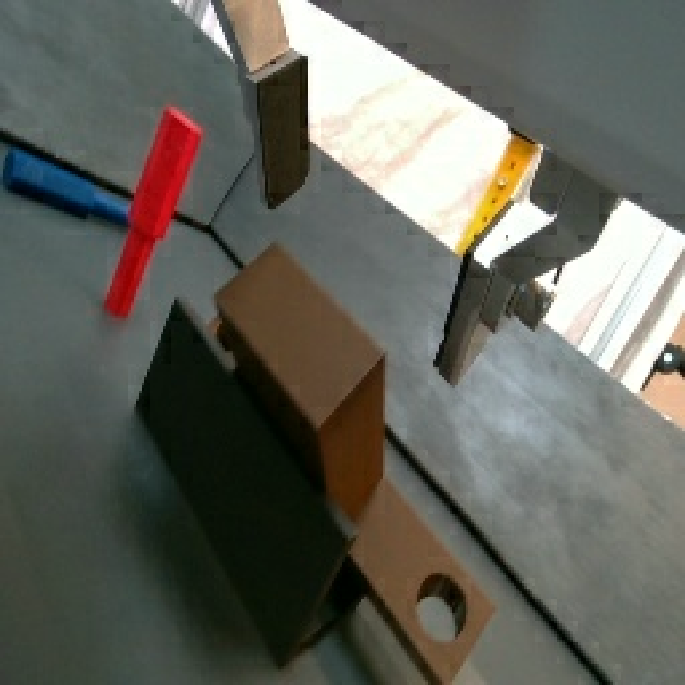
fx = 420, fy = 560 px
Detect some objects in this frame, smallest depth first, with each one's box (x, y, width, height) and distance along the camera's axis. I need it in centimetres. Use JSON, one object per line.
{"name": "brown block", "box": [217, 246, 168, 273], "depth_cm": 13.8}
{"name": "black rectangular plate", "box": [136, 300, 217, 364], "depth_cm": 15.6}
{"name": "brown block", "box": [351, 479, 144, 206], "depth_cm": 17.3}
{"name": "blue screwdriver", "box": [3, 147, 128, 78], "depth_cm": 29.7}

